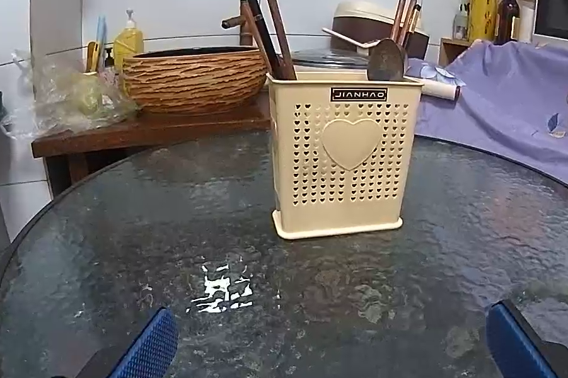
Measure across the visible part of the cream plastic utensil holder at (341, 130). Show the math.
Actual size ≈ 13.5 cm
Edge pixels: (272, 155), (411, 150)
Size in the image = √((411 - 272)² + (155 - 150)²) = 139 px
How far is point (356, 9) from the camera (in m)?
1.041
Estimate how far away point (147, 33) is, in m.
1.047
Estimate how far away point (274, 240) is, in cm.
37.9
